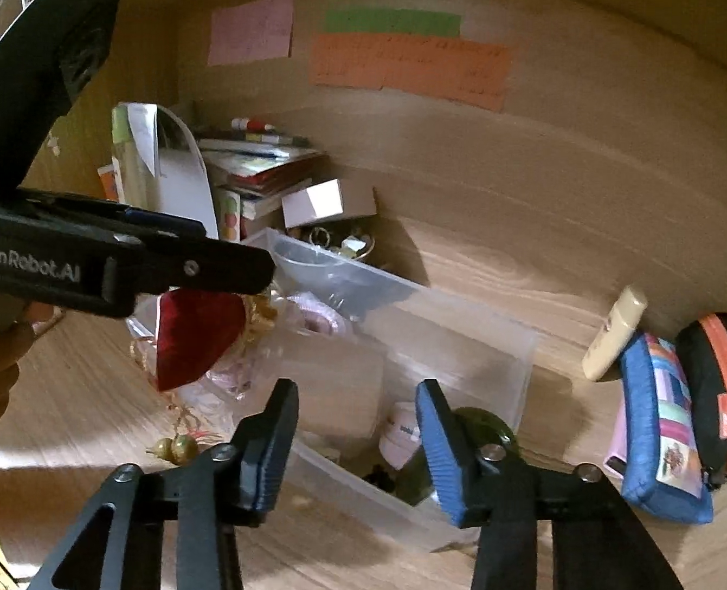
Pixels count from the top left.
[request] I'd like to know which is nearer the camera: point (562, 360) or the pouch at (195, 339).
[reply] The pouch at (195, 339)
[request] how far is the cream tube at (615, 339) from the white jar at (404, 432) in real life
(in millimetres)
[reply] About 226mm
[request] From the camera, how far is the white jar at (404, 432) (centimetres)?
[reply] About 17.4cm
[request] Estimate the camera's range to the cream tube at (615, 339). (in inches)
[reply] About 9.7in
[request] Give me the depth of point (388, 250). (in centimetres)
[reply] About 38.5cm
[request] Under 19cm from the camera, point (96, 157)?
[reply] No
